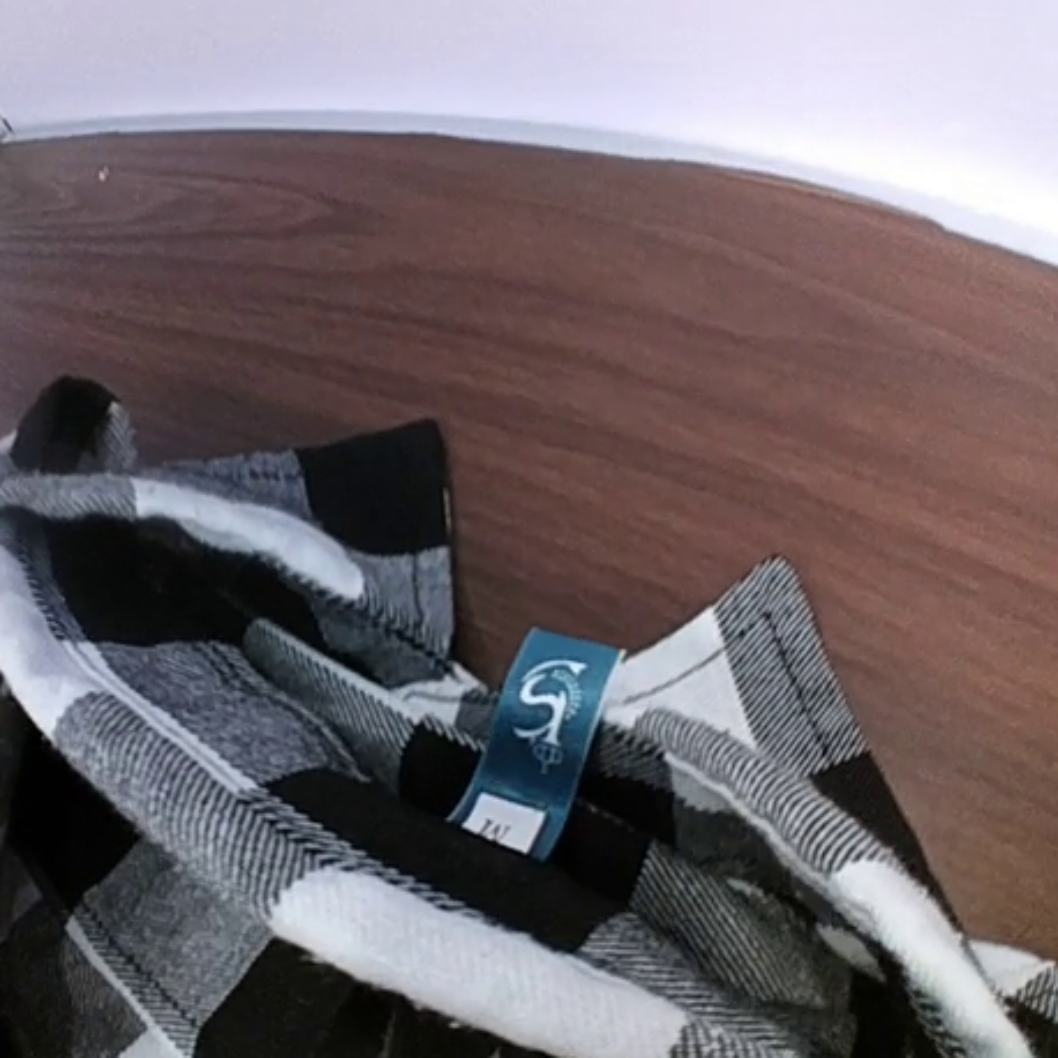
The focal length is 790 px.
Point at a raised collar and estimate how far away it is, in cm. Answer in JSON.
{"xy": [389, 869], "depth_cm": 8.1}
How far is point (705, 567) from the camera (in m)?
0.138
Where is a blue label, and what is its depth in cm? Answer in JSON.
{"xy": [541, 733], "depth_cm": 11.5}
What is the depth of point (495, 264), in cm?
19.3
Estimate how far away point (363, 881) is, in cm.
7.8
